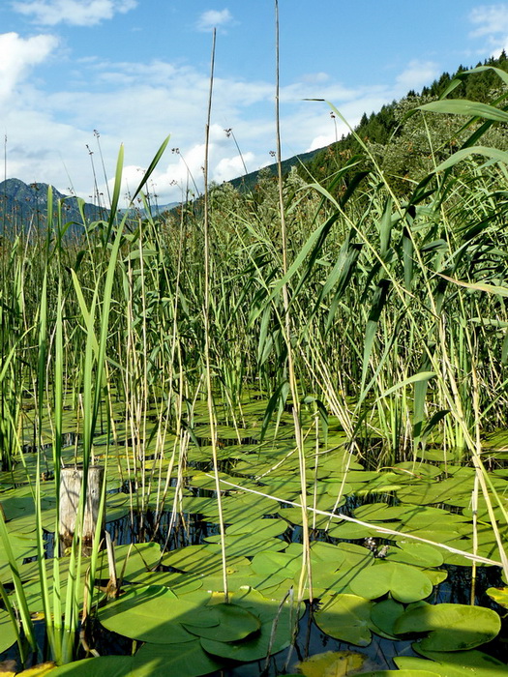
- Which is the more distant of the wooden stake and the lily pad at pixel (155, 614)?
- Probably the wooden stake.
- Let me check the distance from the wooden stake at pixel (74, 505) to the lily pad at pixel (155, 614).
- About 48 centimetres.
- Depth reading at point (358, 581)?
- Close to 206 centimetres.
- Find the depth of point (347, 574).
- 210 centimetres, roughly.
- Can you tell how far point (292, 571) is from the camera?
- Roughly 212 centimetres from the viewpoint.
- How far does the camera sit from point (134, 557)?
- Maybe 226 centimetres.
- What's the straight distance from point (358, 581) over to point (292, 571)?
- Close to 17 centimetres.
